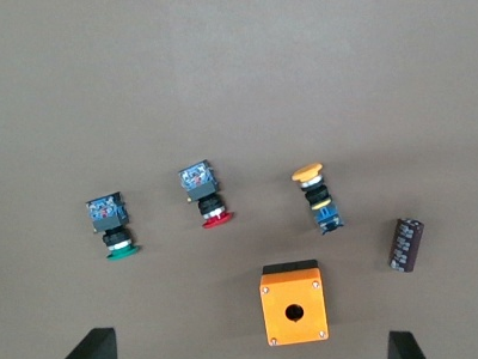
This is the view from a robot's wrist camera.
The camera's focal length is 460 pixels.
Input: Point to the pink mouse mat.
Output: not in view
